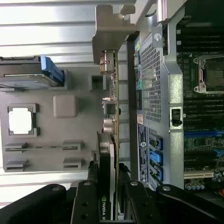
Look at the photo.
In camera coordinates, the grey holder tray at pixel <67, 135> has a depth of 282 mm.
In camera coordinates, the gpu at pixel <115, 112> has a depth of 148 mm.
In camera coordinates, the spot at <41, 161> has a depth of 278 mm.
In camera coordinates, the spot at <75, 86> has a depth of 279 mm.
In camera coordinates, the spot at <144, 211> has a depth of 79 mm.
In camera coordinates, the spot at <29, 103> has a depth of 272 mm.
